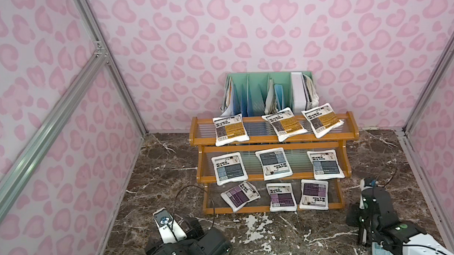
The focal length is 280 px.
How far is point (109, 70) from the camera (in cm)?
100.2
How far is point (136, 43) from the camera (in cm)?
96.3
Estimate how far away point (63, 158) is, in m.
0.80
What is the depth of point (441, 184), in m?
1.07
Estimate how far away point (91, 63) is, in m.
0.89
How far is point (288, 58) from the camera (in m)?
1.03
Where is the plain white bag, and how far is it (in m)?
(236, 196), 0.984 m
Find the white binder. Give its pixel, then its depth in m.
(299, 99), 0.964 m
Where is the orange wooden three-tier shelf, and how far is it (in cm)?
(281, 162), 91.3 cm
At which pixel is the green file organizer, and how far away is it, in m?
(251, 94), 1.124 m
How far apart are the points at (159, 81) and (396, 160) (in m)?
1.00
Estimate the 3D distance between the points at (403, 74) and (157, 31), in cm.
91.9
